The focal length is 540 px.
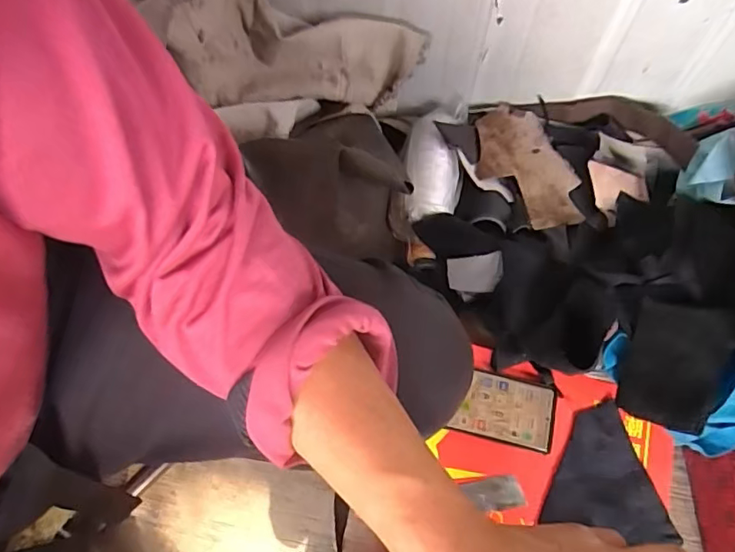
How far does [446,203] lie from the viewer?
0.67 m

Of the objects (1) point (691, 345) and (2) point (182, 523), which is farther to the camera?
(2) point (182, 523)

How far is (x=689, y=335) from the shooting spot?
21.58 inches

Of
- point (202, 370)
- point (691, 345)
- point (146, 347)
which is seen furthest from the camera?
point (691, 345)

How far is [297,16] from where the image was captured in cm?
66.0

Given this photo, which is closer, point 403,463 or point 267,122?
point 403,463

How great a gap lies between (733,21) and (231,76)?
20.92 inches

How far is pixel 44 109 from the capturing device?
197 mm

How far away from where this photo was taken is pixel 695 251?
55.4 centimetres

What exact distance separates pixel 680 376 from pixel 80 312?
55.4 centimetres

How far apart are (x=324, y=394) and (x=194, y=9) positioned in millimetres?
400

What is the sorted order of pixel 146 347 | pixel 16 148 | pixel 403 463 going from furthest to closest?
1. pixel 146 347
2. pixel 403 463
3. pixel 16 148

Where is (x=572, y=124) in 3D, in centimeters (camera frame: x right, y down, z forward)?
(26.8, -19.9, 70.0)

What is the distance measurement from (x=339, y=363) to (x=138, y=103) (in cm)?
15.6

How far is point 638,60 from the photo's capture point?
24.29 inches

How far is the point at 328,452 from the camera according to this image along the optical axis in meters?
0.27

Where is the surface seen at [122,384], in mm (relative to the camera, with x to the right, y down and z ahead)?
(-179, 80, 394)

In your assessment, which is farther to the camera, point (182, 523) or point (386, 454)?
point (182, 523)

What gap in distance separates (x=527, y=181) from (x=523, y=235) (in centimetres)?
7.1

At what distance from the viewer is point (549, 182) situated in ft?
2.18

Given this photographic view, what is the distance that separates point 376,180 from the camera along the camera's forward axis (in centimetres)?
61.7

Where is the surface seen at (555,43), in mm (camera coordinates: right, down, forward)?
(225, -278, 639)

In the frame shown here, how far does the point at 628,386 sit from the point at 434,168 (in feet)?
1.10
